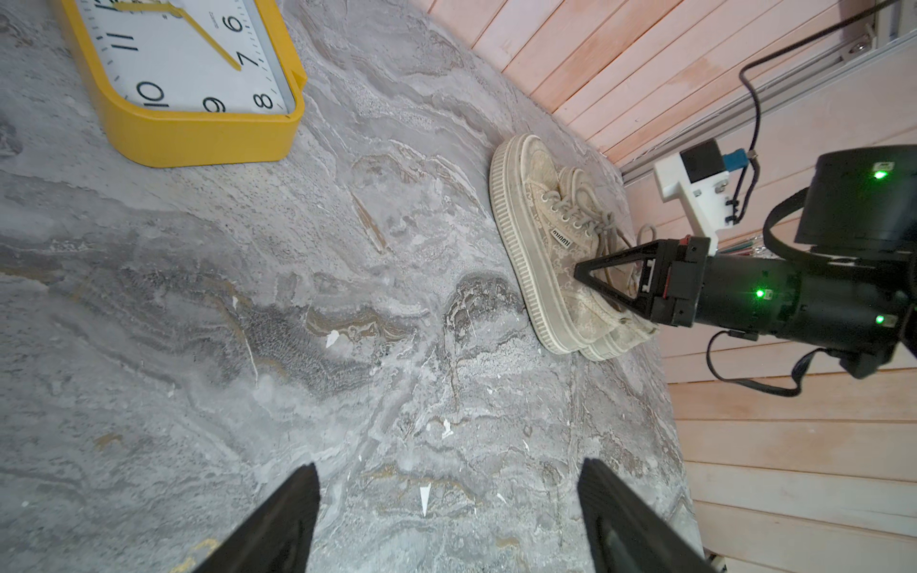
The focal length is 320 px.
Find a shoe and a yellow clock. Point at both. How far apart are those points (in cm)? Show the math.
Shoe: at (549, 235), depth ≈ 35.7 cm
Yellow clock: at (192, 72), depth ≈ 17.9 cm
Gap across the image ≈ 26.0 cm
Depth gap = 35.7 − 17.9 = 17.8 cm
Total distance = √(gap across the image² + depth gap²) = √(26.0² + 17.8²) = 31.5 cm
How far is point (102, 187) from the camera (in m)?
0.169
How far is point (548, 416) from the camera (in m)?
0.349
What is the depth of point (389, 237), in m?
0.274
